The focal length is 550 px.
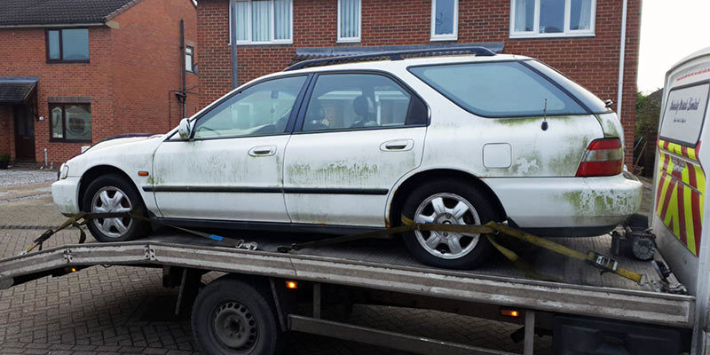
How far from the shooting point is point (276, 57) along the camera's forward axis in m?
14.4

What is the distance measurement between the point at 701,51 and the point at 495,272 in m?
1.86

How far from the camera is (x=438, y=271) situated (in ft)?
10.9

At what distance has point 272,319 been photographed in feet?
13.0

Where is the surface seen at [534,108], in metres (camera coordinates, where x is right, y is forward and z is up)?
(1.12, 3.42, 0.43)

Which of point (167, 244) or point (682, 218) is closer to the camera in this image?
point (682, 218)

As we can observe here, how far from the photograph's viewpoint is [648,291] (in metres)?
2.88

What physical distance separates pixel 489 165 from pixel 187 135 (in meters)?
2.41

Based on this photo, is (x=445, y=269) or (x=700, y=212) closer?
(x=700, y=212)

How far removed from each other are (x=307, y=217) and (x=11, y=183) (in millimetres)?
16139

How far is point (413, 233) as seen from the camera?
358 centimetres

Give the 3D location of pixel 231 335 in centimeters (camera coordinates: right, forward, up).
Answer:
(-94, 416, -120)

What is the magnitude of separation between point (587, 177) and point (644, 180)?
46.7 ft

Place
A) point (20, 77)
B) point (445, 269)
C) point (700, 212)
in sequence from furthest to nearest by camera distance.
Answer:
point (20, 77), point (445, 269), point (700, 212)

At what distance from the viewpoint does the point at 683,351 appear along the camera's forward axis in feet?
9.37

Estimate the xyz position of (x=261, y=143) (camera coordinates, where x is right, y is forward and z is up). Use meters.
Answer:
(-0.71, 4.14, 0.26)

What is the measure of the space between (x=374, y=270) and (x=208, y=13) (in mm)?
12776

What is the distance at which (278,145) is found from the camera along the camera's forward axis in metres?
4.07

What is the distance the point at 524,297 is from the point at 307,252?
1.56 metres

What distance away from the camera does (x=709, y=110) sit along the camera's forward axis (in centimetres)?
292

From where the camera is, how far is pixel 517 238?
3328 mm

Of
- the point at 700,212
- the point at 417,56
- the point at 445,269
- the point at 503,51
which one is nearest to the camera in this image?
the point at 700,212

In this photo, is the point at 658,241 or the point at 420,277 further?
the point at 658,241
